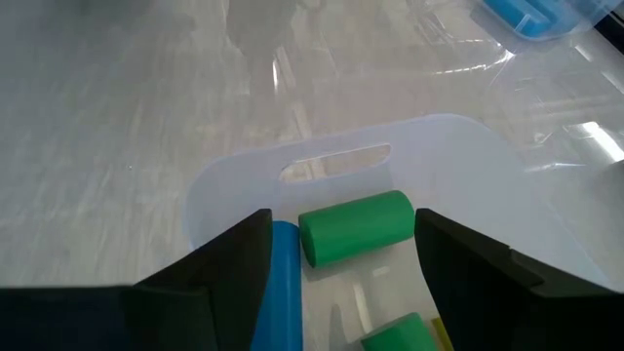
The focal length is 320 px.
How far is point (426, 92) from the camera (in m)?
0.281
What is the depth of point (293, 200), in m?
0.210
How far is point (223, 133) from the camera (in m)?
0.231
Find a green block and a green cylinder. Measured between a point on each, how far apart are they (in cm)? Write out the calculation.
Green block: pixel (404, 335), depth ≈ 14.3 cm
Green cylinder: pixel (345, 229), depth ≈ 16.6 cm
Difference across the image ≈ 5.1 cm
Depth difference = 16.6 - 14.3 = 2.3 cm
Total distance = √(difference across the image² + depth difference²) = √(5.1² + 2.3²) = 5.6 cm
